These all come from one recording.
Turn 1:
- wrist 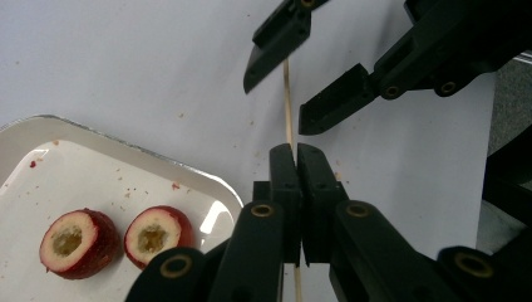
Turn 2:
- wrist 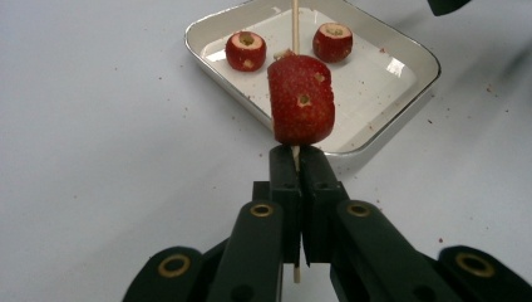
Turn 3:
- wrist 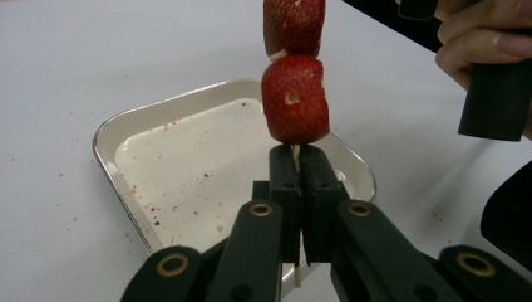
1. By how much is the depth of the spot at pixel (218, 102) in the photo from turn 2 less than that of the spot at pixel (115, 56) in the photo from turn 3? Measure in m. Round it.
0.08 m
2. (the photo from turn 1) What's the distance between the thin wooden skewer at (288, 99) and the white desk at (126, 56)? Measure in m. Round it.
0.12 m
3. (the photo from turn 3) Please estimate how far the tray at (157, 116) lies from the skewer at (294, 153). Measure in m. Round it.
0.15 m
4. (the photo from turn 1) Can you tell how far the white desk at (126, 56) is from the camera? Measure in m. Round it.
0.19 m
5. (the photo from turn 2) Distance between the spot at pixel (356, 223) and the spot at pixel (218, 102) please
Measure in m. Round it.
0.14 m
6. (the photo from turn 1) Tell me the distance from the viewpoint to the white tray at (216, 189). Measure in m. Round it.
0.14 m
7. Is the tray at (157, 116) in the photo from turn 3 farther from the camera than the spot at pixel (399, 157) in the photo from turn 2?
Yes
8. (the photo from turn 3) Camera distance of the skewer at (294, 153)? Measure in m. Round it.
0.09 m
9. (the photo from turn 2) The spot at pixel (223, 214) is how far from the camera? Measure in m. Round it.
0.14 m
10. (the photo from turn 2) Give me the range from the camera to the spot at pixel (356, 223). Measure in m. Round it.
0.06 m
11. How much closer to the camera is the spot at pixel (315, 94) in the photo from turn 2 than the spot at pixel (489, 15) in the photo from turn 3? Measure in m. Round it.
0.05 m
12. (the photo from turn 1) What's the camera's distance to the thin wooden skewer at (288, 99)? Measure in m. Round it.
0.17 m
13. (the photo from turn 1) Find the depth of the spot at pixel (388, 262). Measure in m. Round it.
0.05 m
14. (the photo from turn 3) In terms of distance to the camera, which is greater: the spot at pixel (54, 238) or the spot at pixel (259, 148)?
The spot at pixel (259, 148)
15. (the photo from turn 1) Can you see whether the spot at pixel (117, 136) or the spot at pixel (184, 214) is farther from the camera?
The spot at pixel (117, 136)
